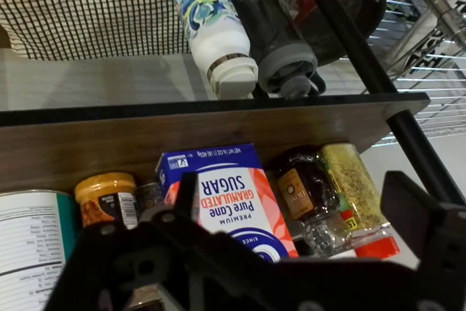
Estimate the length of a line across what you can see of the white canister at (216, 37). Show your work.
Real size ≈ 7.0 cm
Edges: (190, 47), (243, 28)
Apparent size = sqrt((243 - 190)^2 + (47 - 28)^2) = 56 px
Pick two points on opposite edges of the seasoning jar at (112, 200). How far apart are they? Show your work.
Real size ≈ 5.0 cm
Edges: (77, 202), (134, 199)
Apparent size = sqrt((134 - 77)^2 + (202 - 199)^2) = 57 px
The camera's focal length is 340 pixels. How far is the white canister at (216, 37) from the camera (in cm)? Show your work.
Depth = focal length * real size / apparent size = 340 * 7.0 / 56 = 42.5 cm
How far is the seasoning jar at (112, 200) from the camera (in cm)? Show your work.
Depth = focal length * real size / apparent size = 340 * 5.0 / 57 = 29.8 cm
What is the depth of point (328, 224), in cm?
37.6
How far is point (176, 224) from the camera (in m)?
0.112
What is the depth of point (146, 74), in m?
0.745
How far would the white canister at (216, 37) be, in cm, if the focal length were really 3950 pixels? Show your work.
Depth = focal length * real size / apparent size = 3950 * 7.0 / 56 = 493.8 cm
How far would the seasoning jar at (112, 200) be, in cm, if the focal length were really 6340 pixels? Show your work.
Depth = focal length * real size / apparent size = 6340 * 5.0 / 57 = 556.1 cm
